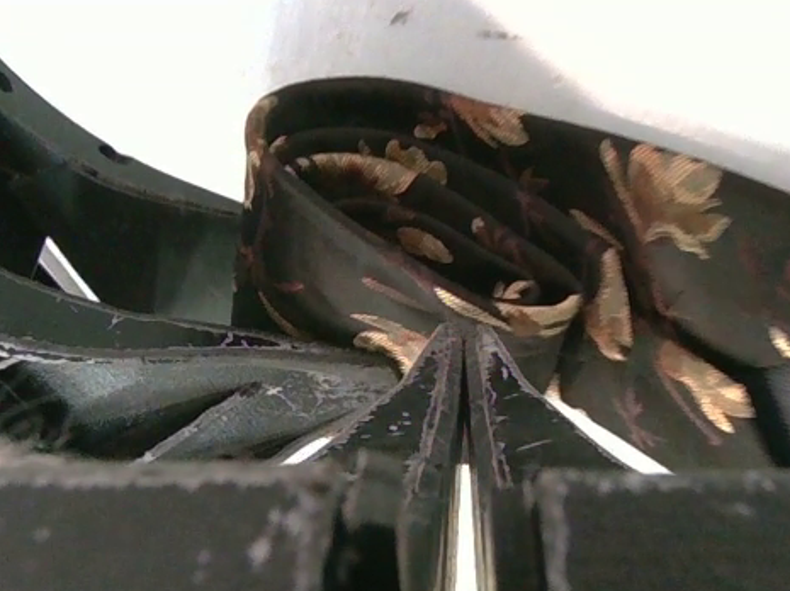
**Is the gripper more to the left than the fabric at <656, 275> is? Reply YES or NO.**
YES

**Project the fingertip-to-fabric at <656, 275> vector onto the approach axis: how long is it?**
about 0.7 inches

